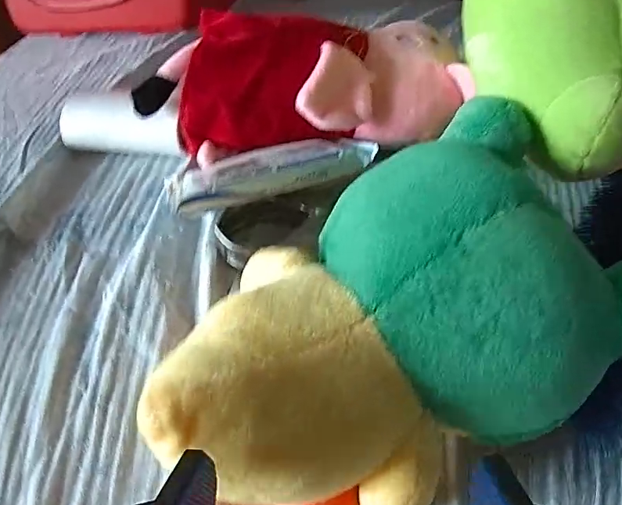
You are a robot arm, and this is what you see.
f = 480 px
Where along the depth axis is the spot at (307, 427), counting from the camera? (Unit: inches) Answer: 5.0in.
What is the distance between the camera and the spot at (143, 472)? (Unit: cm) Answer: 18.9cm.
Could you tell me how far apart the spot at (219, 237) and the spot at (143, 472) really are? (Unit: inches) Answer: 5.0in.
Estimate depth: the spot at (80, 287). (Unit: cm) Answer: 25.4cm.
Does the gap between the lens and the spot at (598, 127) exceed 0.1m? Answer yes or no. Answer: Yes.
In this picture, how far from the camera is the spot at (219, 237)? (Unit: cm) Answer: 25.5cm.
